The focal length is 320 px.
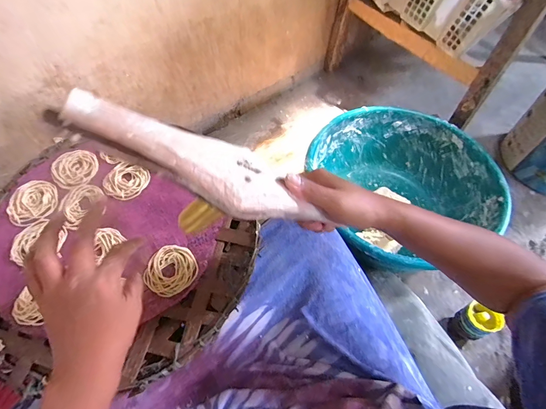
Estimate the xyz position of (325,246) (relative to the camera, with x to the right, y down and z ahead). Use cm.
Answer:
(9.2, 7.5, 56.9)

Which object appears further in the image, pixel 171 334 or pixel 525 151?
pixel 525 151

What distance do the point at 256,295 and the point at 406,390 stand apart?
9.86 inches

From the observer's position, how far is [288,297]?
539 millimetres

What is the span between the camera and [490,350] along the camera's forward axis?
0.675 meters

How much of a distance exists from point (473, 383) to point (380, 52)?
41.29 inches

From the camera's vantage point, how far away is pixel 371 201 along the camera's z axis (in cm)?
34.8

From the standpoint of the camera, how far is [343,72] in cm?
114.8

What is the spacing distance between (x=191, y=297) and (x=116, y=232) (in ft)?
0.514

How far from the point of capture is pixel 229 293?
432 mm

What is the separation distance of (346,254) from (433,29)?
62.5 centimetres

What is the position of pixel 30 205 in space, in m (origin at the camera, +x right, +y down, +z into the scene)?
(-0.373, 0.001, 0.497)

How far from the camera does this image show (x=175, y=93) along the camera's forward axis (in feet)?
2.673

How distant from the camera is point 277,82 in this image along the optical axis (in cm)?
104.7

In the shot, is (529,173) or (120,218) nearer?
(120,218)

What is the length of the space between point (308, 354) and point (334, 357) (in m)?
0.038

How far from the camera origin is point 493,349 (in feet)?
2.208

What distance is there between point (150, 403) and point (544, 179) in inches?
43.59

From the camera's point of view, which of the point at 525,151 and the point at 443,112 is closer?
the point at 525,151

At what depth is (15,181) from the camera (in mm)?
521

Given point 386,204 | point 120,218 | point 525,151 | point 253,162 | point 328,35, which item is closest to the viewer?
point 253,162

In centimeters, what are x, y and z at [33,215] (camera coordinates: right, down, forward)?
(-36.5, 1.6, 49.3)

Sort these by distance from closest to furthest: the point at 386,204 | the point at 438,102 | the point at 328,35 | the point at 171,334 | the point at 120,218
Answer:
the point at 386,204
the point at 171,334
the point at 120,218
the point at 328,35
the point at 438,102
